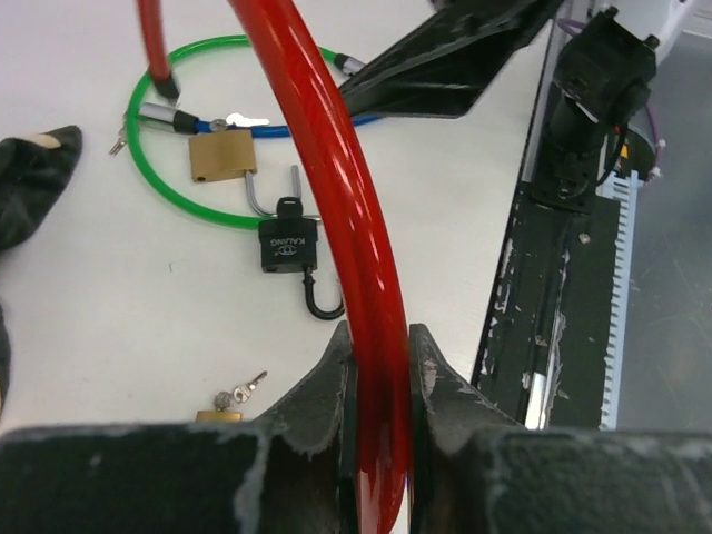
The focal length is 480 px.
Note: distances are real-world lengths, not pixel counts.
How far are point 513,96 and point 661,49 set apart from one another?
196 mm

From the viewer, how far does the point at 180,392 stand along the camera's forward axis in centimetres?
43.1

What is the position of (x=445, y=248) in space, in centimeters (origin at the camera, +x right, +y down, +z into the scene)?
(9.3, -1.9, 48.9)

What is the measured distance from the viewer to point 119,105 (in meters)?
0.57

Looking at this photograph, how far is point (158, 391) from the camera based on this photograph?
1.417ft

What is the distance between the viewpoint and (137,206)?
0.51 m

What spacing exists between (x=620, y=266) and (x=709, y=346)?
0.365 feet

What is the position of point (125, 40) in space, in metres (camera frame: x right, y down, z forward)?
(-0.286, -0.282, 0.619)

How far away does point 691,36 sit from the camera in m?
0.63

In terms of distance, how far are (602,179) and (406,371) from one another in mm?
508

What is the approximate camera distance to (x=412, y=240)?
1.620ft

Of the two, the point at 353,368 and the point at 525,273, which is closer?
the point at 353,368

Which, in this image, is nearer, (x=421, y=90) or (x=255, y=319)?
(x=421, y=90)

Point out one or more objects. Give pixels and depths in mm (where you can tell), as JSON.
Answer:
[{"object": "black padlock", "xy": [288, 245], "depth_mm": 464}, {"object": "red cable", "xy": [359, 223]}, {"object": "small brass padlock", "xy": [216, 416]}]

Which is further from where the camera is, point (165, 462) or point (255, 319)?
point (255, 319)

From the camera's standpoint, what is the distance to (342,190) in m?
0.10

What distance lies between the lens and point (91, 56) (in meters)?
0.61

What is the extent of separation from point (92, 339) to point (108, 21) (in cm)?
42.6
